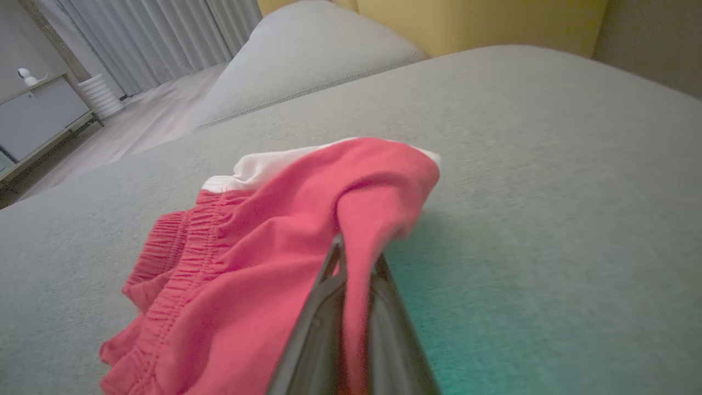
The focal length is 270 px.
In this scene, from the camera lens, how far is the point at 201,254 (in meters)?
0.130

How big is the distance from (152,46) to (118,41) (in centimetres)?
34.9

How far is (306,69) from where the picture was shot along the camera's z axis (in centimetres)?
57.5

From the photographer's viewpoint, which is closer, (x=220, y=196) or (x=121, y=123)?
(x=220, y=196)

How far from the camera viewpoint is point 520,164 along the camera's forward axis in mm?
182

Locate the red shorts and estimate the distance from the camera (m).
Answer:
[262,247], 0.122 m

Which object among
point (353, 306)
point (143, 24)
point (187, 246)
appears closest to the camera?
point (353, 306)

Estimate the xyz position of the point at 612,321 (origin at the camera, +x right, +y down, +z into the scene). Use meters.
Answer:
(0.112, 0.044, 0.110)

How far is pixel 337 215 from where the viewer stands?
0.104 meters

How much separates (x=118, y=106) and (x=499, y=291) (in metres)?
3.723

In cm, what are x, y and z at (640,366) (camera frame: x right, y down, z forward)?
(11.3, 5.7, 9.8)

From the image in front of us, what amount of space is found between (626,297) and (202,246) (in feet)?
0.647

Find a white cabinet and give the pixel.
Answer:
(38,115)

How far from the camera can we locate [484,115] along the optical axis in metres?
0.234

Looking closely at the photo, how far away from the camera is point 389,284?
0.247 feet

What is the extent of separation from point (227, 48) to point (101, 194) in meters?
3.626

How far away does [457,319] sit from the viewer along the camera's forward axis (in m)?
0.125

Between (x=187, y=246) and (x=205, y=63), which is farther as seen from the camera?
(x=205, y=63)

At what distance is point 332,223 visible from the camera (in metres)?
0.104
